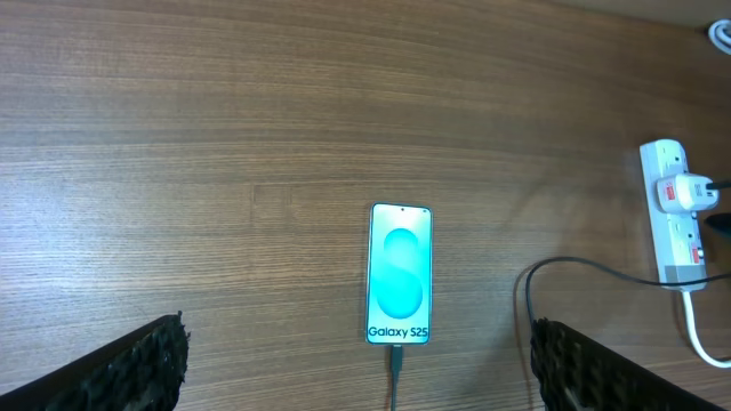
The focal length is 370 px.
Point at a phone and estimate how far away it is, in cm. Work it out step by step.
Pixel: (400, 247)
Opposite edges: (398, 344), (399, 205)
Span in the image = sqrt((399 - 398)^2 + (344 - 205)^2) = 139 px
Physical span ≈ 14.6 cm
Depth = focal length * physical span / span in the image = 370 * 14.6 / 139 = 38.9 cm
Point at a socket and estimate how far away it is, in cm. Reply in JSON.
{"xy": [676, 233], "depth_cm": 49.1}
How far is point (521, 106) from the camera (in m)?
0.49
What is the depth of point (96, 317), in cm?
32.0
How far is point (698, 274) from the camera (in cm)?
48.7
